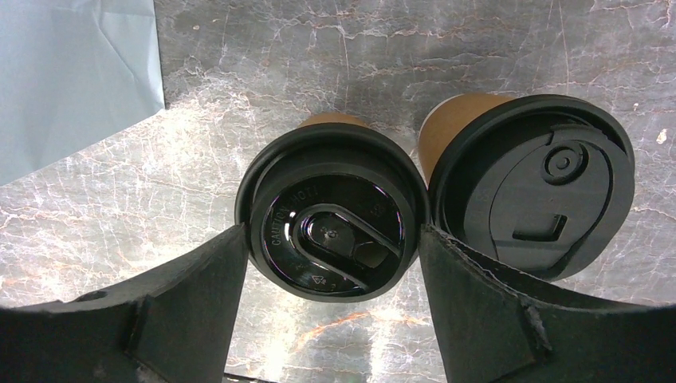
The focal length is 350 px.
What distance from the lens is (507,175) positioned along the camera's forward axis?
137 mm

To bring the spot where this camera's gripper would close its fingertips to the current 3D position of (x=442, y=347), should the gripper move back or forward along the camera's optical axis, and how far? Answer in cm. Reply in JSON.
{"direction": "back", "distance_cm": 3.3}

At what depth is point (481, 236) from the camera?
0.485ft

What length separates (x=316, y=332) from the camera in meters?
0.314

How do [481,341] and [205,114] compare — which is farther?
[205,114]

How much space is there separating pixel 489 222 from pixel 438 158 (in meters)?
0.039

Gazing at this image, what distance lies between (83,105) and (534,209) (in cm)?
26.7

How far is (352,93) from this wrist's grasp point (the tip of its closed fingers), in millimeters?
109

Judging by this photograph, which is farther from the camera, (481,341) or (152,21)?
(152,21)

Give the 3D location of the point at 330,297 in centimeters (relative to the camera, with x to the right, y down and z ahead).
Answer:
(-0.3, 4.8, 15.8)

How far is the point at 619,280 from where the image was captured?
0.295 m

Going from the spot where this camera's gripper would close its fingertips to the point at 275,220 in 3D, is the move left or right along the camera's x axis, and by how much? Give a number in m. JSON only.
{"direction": "left", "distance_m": 0.023}

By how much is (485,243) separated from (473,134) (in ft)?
0.156

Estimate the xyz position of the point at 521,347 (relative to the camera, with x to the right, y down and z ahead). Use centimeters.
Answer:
(3.6, 3.0, 6.7)

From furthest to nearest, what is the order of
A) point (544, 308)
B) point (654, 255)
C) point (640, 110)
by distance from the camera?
point (654, 255)
point (640, 110)
point (544, 308)

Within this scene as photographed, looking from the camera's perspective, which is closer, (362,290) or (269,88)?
(362,290)

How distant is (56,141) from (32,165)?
0.093 feet

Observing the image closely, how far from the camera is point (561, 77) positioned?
0.220m

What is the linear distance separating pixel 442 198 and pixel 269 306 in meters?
0.205

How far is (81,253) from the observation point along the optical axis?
0.892 ft

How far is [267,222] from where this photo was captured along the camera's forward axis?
141 millimetres

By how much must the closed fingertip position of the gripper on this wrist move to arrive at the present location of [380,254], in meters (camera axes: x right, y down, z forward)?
(0.021, 0.010, 0.000)

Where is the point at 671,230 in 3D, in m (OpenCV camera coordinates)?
(0.268, 0.031, 0.274)

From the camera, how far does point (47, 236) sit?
265mm

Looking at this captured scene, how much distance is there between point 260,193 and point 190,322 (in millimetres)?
59

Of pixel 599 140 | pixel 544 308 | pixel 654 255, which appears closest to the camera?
pixel 544 308

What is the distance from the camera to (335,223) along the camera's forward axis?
143 mm
